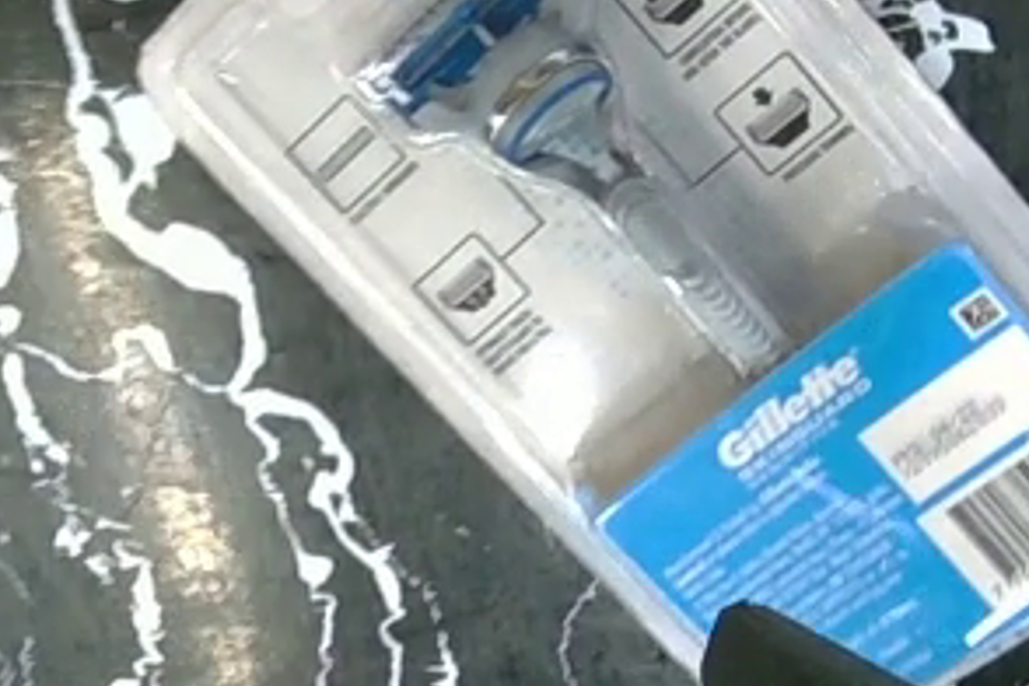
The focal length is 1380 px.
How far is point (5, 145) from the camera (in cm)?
26.8
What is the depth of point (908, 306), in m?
0.233
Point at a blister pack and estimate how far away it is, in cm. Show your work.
Location: (540, 85)
Endpoints: (462, 428), (906, 59)
Apparent size = sqrt((906 - 462)^2 + (428 - 59)^2) = 577 px
True size: about 10.3 cm
Distance from the camera = focal length * true size / apparent size = 1380 * 10.3 / 577 = 24.6 cm
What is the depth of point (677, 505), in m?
0.251
